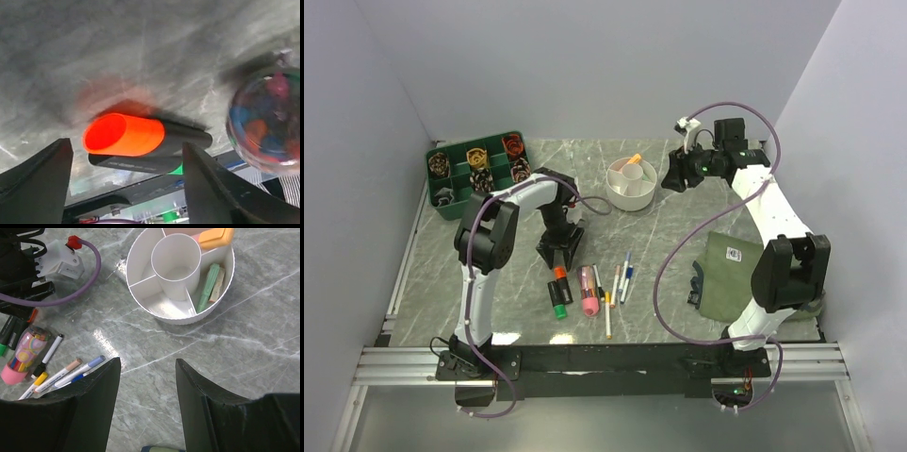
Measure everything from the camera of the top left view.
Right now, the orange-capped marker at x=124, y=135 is 0.9 centimetres from the gripper tips.
